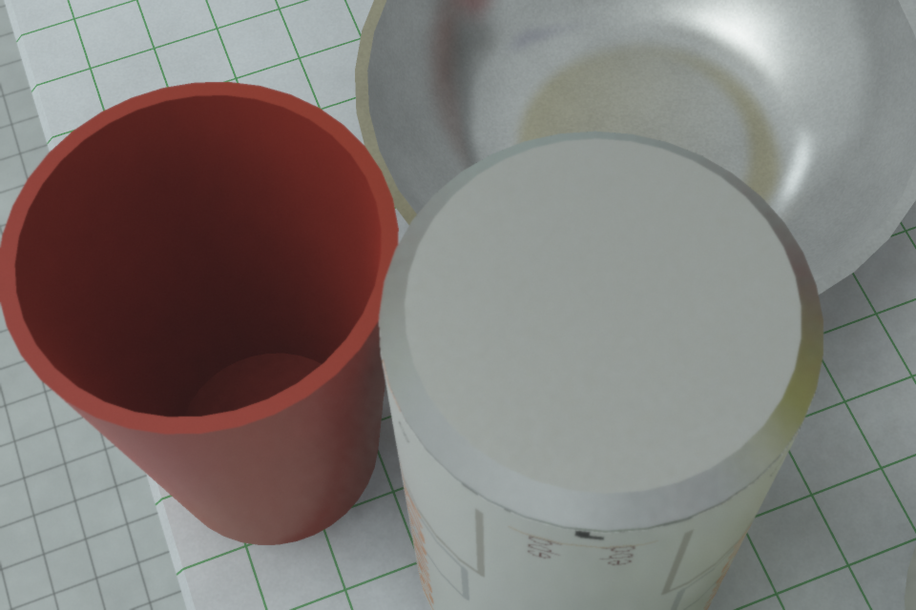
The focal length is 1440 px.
the can located at x=593, y=374 vs the cup located at x=213, y=299 farther ... cup
the spot at x=267, y=237 vs the spot at x=696, y=91 farther ... spot at x=696, y=91
the spot at x=305, y=578 vs the spot at x=655, y=191 farther ... spot at x=305, y=578
the spot at x=295, y=441 vs the spot at x=839, y=38 farther ... spot at x=839, y=38
the spot at x=404, y=437 z distance from camera (centimeters) ... 22.0
line length the spot at x=404, y=437 to the can located at x=593, y=374 (centimeters) ... 3.2
